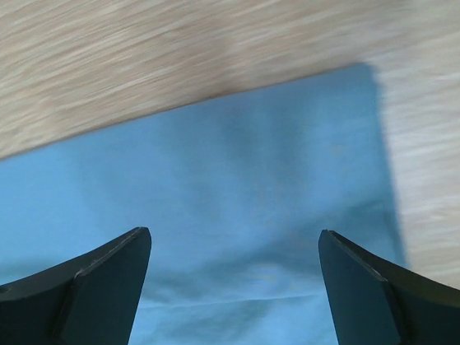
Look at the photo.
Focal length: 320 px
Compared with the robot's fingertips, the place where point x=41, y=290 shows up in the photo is lower.
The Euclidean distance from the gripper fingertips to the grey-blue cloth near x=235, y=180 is 3.3 in.
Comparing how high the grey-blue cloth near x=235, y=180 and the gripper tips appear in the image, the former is higher.
